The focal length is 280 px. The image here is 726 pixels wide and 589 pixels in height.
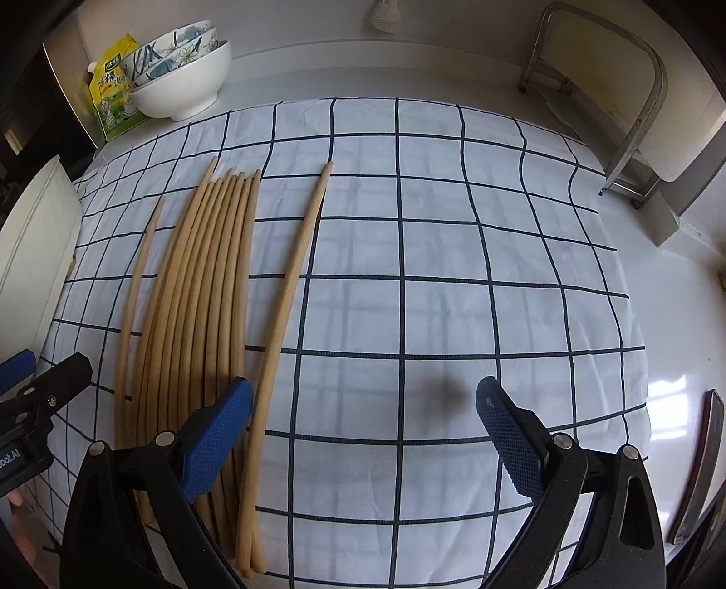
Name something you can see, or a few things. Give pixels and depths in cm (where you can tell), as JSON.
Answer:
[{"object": "metal rack", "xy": [625, 113]}, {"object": "large cream basin", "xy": [32, 244]}, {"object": "dark grid", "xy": [431, 253], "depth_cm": 14.4}]

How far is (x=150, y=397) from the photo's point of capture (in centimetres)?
11.0

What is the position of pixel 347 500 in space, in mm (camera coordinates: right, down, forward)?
(-7, 83, 100)

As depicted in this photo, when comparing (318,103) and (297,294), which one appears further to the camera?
(318,103)

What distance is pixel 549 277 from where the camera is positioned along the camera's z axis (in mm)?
137

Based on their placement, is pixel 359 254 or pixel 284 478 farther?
pixel 359 254

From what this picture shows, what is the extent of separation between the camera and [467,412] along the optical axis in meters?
0.114

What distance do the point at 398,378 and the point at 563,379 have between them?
8.9 centimetres

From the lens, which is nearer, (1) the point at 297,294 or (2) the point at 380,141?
(1) the point at 297,294

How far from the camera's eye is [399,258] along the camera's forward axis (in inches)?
5.64

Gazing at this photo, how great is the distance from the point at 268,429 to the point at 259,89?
0.361 m

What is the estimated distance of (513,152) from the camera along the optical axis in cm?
15.9

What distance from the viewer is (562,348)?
121mm

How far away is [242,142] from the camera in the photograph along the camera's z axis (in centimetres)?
18.0

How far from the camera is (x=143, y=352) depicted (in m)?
0.120

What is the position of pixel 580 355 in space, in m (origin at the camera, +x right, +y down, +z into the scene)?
(0.119, 0.026, 0.119)

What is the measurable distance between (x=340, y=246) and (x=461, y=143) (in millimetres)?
119

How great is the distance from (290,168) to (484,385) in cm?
17.7
